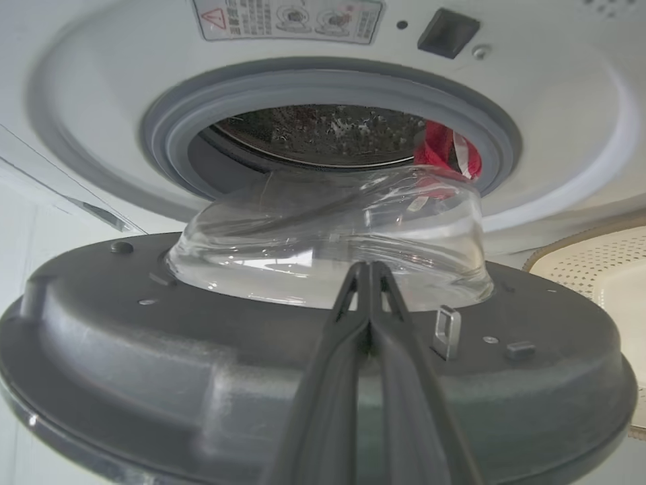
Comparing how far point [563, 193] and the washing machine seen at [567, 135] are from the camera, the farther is point [563, 193].
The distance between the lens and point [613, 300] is 42.3 cm.
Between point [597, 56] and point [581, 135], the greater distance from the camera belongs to point [581, 135].
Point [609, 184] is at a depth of 25.9 cm.
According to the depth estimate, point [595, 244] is 36.0 cm from the camera.
